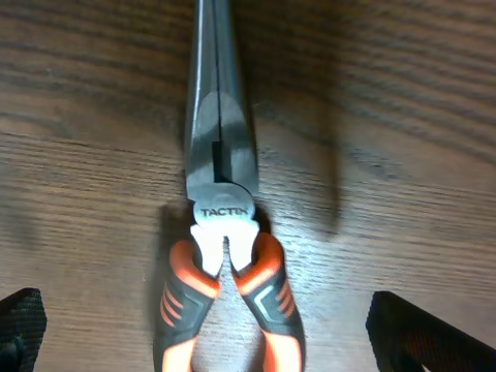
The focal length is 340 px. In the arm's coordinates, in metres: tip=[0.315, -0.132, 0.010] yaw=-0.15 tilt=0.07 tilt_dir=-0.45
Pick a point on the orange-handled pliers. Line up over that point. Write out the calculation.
Orange-handled pliers: pixel (221, 159)
Where the gripper would land: (204, 299)
Gap right in the picture ≈ 0.005 m
Gap up in the picture ≈ 0.042 m
Picture right, in the arm's axes = (cos(yaw), sin(yaw)) = (cos(-0.15), sin(-0.15)) = (0.989, -0.149)
Picture up, in the arm's axes = (-sin(yaw), cos(yaw)) = (0.149, 0.989)
Move = gap right × picture right + gap up × picture up = 0.005 × (0.989, -0.149) + 0.042 × (0.149, 0.989) = (0.011, 0.041) m
Goal = tip + move = (0.315, -0.132) + (0.011, 0.041) = (0.326, -0.091) m
Distance to move = √(0.011² + 0.041²) = 0.042 m
Lined up already (within 0.02 m)? 0.042 ≥ 0.02, so no
